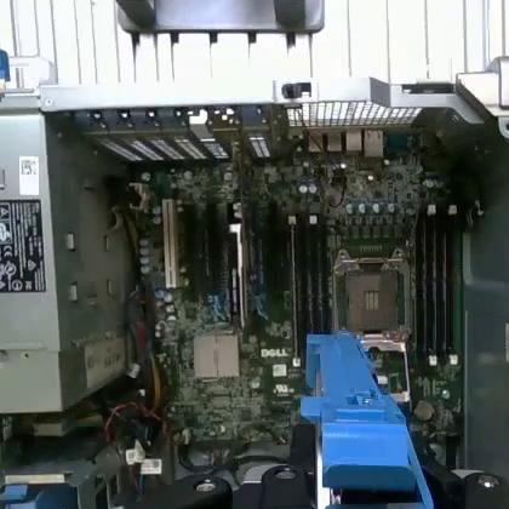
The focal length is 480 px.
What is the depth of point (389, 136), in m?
0.461
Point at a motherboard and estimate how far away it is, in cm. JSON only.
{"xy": [263, 255], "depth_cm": 48.2}
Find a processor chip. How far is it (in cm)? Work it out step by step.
Location: (373, 306)
Edges: (372, 272), (372, 331)
Apparent size = 331 − 272 = 59 px
Physical size ≈ 6.0 cm
Distance from the camera = focal length × physical size ÷ apparent size = 480 × 6.0 ÷ 59 = 48.8 cm
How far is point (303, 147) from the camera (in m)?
0.468
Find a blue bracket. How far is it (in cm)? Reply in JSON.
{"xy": [367, 453], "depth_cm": 11.2}
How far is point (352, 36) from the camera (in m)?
0.489
